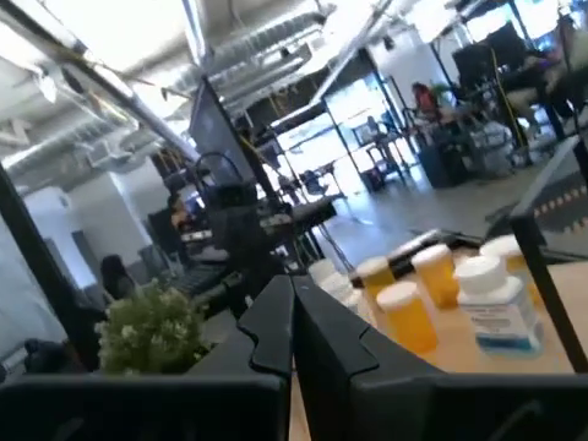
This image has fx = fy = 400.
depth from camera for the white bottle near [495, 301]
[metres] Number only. 0.333
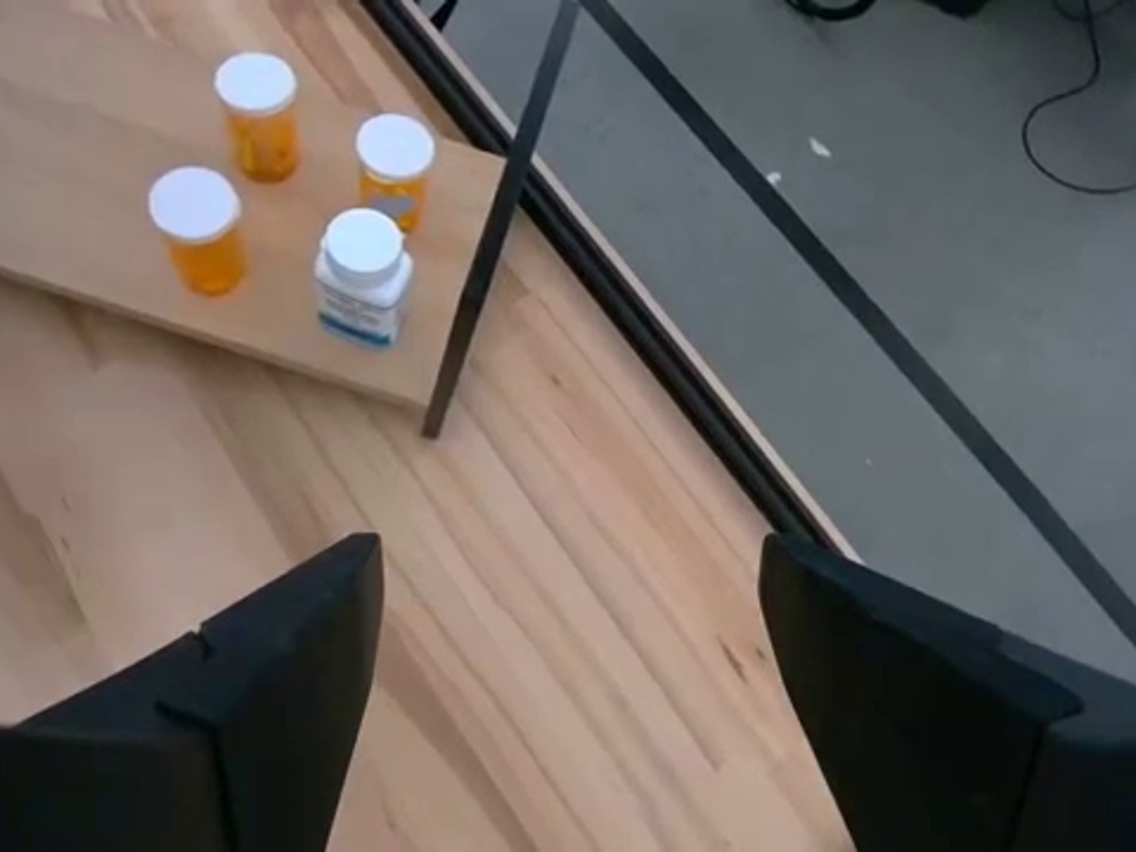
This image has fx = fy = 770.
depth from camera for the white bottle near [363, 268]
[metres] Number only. 0.393
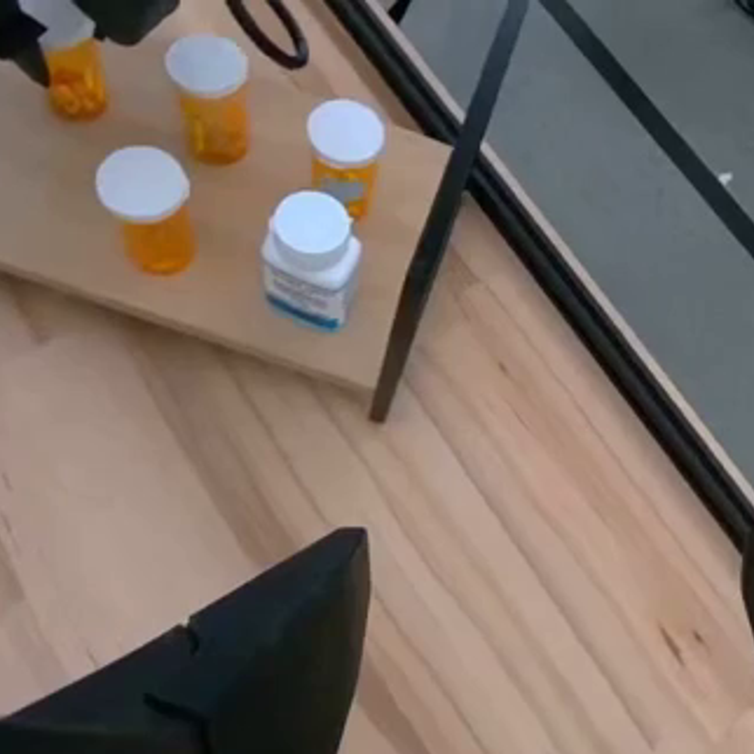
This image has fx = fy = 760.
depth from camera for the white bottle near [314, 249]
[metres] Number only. 0.393
